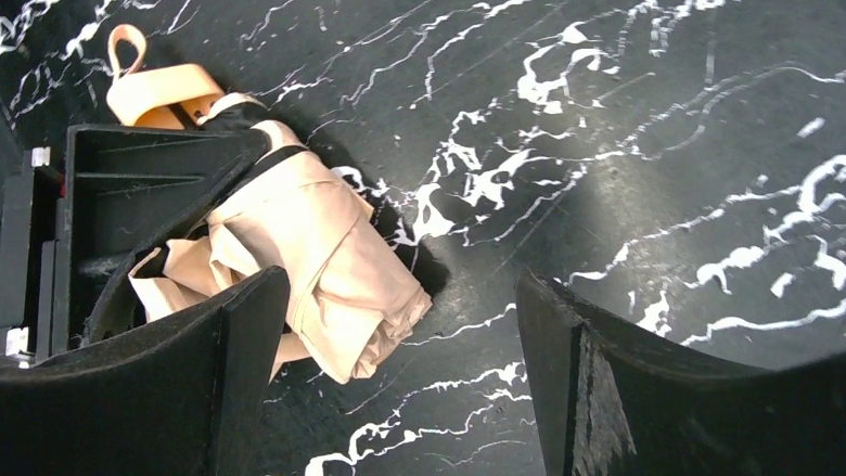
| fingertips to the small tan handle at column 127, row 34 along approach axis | 18 cm |
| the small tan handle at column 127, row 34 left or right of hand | left |
